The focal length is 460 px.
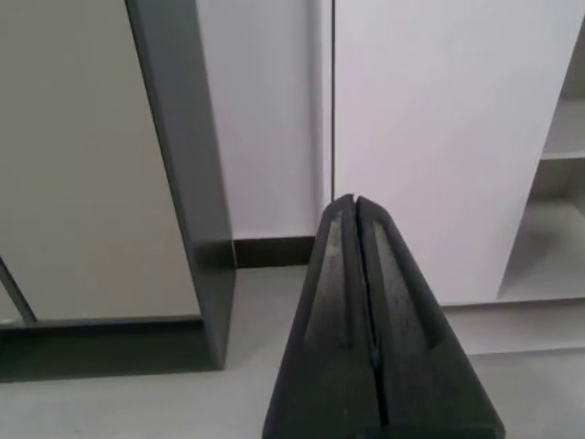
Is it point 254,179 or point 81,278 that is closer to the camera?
point 81,278

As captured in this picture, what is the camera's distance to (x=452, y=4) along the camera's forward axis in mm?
455

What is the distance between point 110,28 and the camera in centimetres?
45.9

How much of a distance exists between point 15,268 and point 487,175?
64.0 cm

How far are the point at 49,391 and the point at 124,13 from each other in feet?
2.06

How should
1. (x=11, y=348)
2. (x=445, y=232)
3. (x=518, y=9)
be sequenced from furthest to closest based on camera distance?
(x=11, y=348), (x=445, y=232), (x=518, y=9)

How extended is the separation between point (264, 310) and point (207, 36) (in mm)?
492

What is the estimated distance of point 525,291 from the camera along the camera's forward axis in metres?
0.73

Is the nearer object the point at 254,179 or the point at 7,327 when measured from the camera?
the point at 7,327

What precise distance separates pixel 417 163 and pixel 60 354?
632mm

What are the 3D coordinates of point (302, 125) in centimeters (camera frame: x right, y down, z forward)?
(1.8, -17.2, 84.1)

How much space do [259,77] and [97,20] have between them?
1.202ft

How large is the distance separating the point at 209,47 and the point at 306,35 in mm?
161

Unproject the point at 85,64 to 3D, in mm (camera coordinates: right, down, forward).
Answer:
(-211, -158, 480)

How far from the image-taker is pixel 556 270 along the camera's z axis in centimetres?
75.5

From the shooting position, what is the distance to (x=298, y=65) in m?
0.78

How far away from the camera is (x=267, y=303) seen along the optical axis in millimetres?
878

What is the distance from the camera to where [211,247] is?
2.374 feet

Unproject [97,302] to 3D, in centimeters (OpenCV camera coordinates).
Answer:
(-28.0, 12.0, 66.8)

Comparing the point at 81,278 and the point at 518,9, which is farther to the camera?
the point at 81,278

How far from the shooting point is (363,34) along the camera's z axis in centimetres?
46.7

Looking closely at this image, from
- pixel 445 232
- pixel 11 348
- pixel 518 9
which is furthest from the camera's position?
pixel 11 348

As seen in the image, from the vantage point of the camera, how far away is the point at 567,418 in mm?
709
